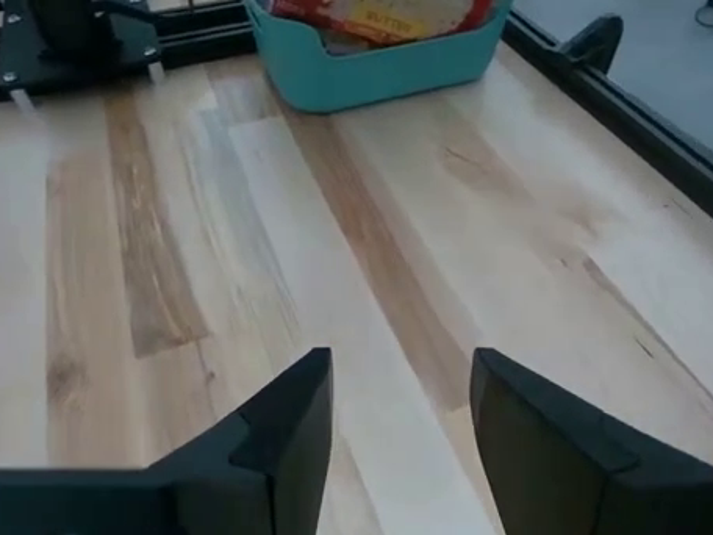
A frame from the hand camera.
**How far past the fingertips, in the pointing direction, is the teal basket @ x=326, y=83?**
0.300 metres.

**pointing line of jaws within 0.04 metres of the teal basket
True or false?**
False.

